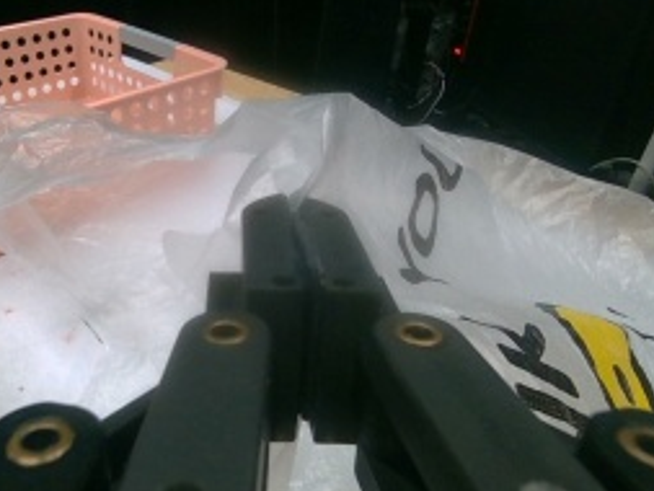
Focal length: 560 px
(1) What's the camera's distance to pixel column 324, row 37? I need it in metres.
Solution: 1.439 m.
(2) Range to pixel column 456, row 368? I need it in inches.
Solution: 2.7 in.
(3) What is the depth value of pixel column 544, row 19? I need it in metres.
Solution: 1.687 m.
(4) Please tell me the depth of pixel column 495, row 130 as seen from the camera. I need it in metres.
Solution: 1.922 m.
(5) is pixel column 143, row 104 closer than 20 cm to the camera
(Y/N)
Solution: N.
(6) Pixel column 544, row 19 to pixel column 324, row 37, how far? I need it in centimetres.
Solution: 68.0 cm.
